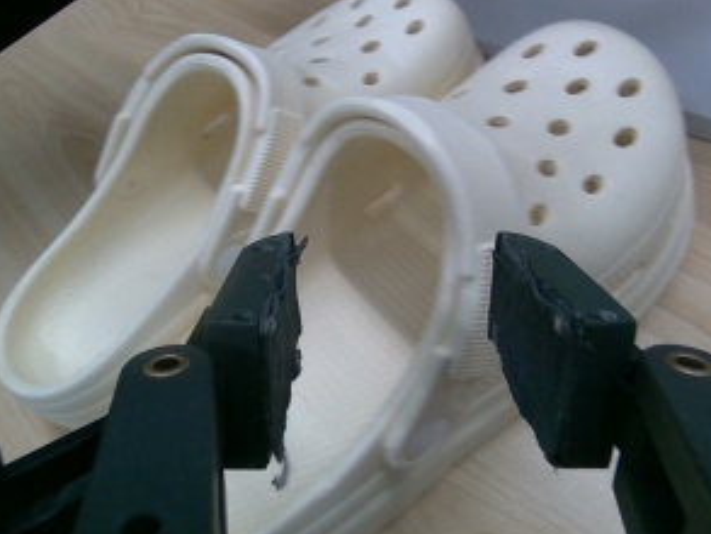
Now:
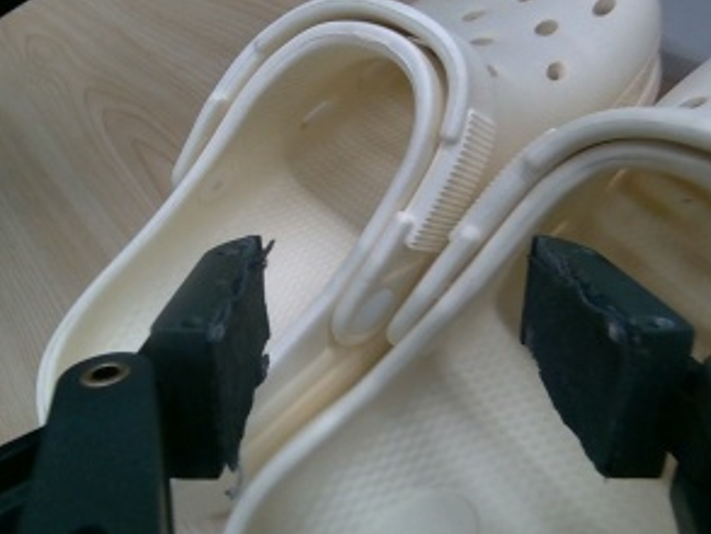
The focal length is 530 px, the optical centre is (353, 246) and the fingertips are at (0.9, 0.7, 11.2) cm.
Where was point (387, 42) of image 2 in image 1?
[222, 67]
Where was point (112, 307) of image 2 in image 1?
[48, 285]
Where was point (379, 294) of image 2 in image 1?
[231, 248]
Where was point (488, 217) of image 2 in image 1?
[286, 181]
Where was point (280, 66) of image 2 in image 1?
[162, 89]
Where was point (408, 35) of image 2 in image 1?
[236, 60]
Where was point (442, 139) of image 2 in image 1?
[257, 131]
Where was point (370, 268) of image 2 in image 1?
[218, 227]
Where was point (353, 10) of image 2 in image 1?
[201, 46]
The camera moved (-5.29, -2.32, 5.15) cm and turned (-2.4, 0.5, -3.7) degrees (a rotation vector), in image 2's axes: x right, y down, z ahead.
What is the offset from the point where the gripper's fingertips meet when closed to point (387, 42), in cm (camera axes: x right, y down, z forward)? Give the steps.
Same point in image 1: (222, 67)
Lens distortion: small
With the camera's turn undone = (222, 67) rotated by (2.4, -0.5, 3.7) degrees = (228, 33)
Disparity in x = 228 - 387 = -159 px
Pixels from centre = 228 - 353 = -125 px
Depth = (focal length × move right - pixels from centre × move ahead) / disparity = (530 × (-5.29) - (-125) × 5.15) / (-159) = (-2803.7 - (-643.75)) / (-159) = -2159.95 / (-159) = 13.6 cm
Right of the camera = (x - centre x) × depth / focal length = (387 - 353) × 13.6 / 530 = 0.9 cm
Down from the camera = (y - centre y) × depth / focal length = (42 - 246) × 13.6 / 530 = -5.2 cm
From the fingertips = (right, down, depth) - fingertips = (0.9, -5.2, 13.6) - (0.9, 0.7, 11.2) = (0.0, -5.9, 2.4) cm
Would closing now pinch that exact spot? no
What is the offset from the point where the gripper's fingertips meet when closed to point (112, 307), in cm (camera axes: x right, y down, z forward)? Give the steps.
Same point in image 1: (48, 285)
Lens distortion: small
With the camera's turn undone = (48, 285) rotated by (2.4, -0.5, 3.7) degrees = (41, 243)
Disparity in x = 41 - 112 = -71 px
Pixels from centre = 41 - 353 = -312 px
Depth = (focal length × move right - pixels from centre × move ahead) / disparity = (530 × (-5.29) - (-312) × 5.15) / (-71) = (-2803.7 - (-1606.8)) / (-71) = -1196.9 / (-71) = 16.9 cm
Right of the camera = (x - centre x) × depth / focal length = (112 - 353) × 16.9 / 530 = -7.7 cm
Down from the camera = (y - centre y) × depth / focal length = (307 - 246) × 16.9 / 530 = 1.9 cm
From the fingertips = (right, down, depth) - fingertips = (-7.7, 1.9, 16.9) - (0.9, 0.7, 11.2) = (-8.6, 1.2, 5.7) cm
Would closing now pinch that exact spot? no
